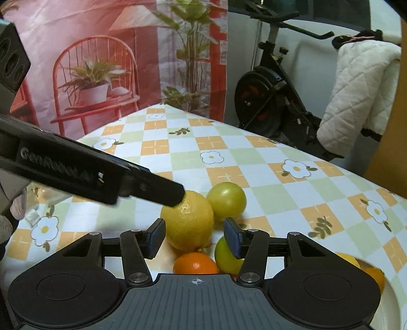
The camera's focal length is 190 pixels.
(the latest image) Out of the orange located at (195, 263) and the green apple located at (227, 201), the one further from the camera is the green apple.
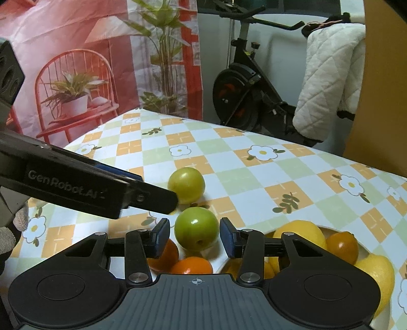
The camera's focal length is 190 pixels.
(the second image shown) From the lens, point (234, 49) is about 124 cm away.
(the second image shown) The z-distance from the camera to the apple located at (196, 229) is 17 cm.
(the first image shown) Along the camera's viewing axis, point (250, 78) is 108 cm out.
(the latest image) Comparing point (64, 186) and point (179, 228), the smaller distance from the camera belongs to point (64, 186).
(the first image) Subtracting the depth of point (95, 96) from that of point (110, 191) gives -66 cm.
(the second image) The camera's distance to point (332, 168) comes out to 29 cm.
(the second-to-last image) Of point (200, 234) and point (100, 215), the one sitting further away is point (100, 215).
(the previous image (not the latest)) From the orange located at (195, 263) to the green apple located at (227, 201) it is 8 cm.
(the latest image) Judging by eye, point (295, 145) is 36 cm from the camera.
